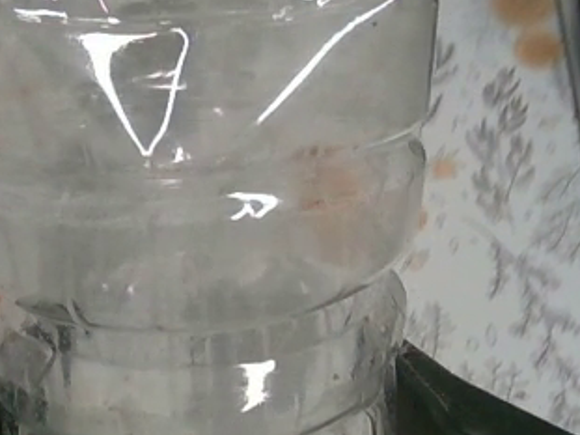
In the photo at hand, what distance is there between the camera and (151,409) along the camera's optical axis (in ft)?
0.271

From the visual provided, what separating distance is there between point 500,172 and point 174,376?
1.280ft

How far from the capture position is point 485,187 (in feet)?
1.453

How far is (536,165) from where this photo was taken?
44.5cm

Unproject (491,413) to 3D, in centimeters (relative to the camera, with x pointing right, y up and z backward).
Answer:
(2.6, -2.5, -9.6)

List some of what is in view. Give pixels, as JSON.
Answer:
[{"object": "clear bottle", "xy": [194, 165]}]

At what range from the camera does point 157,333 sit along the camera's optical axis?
0.273 feet

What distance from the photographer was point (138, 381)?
83 mm

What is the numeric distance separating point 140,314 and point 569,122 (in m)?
0.420

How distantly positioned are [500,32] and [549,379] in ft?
0.753

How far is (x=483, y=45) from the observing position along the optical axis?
49.1 cm

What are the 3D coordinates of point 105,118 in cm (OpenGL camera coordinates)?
(-2.1, 1.1, -8.0)

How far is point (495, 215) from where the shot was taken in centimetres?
43.3

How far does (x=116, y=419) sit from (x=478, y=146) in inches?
15.82

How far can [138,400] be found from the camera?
0.082 metres
